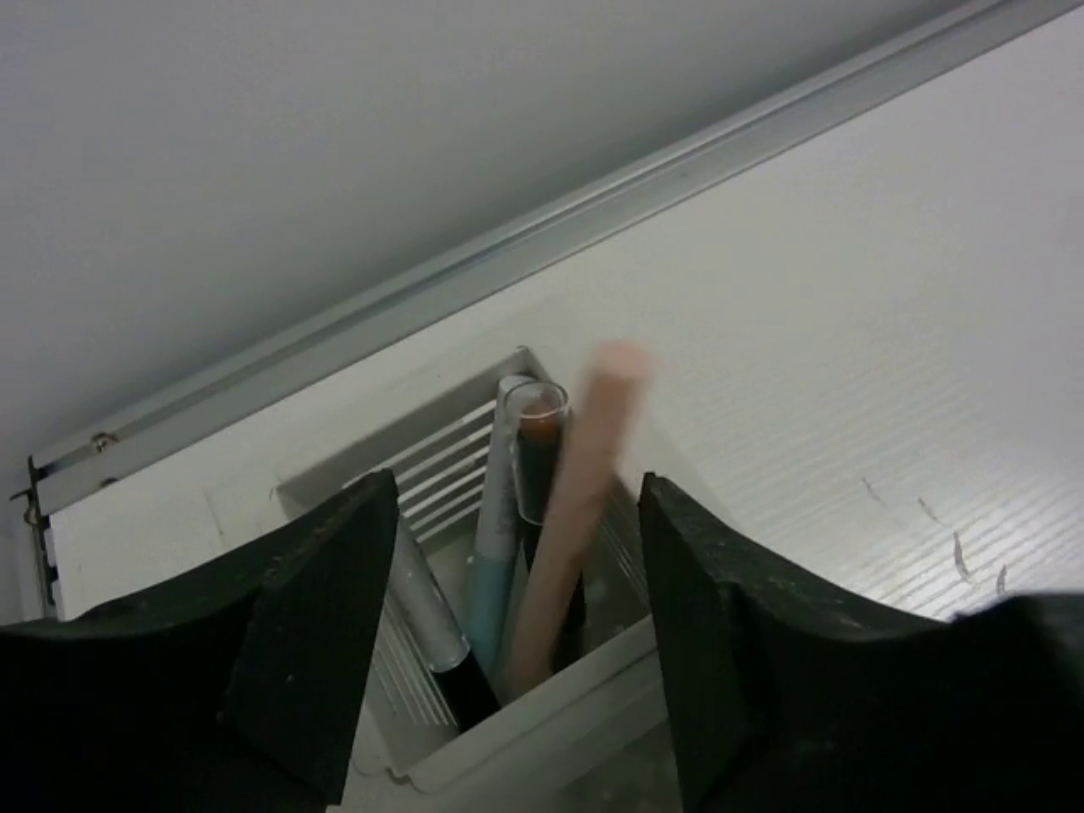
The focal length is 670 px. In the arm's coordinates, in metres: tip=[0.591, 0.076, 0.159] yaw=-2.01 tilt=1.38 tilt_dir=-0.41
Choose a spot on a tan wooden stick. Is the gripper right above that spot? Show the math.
Tan wooden stick: pixel (539, 634)
Where the gripper would land: (542, 532)
Error right in the picture ≈ -0.004 m
Error up in the picture ≈ -0.024 m
Picture right, in the arm's axes = (cos(yaw), sin(yaw)) = (cos(-2.01), sin(-2.01)) = (-0.425, -0.905)
Picture up, in the arm's axes = (-sin(yaw), cos(yaw)) = (0.905, -0.425)
Move = error right × picture right + error up × picture up = -0.004 × (-0.425, -0.905) + (-0.024) × (0.905, -0.425) = (-0.020, 0.014) m
Goal = tip + move = (0.591, 0.076) + (-0.020, 0.014) = (0.571, 0.090) m
Length of the move = √((-0.020)² + 0.014²) = 0.024 m
Lined up (within 0.02 m)? 0.024 ≥ 0.02, so no
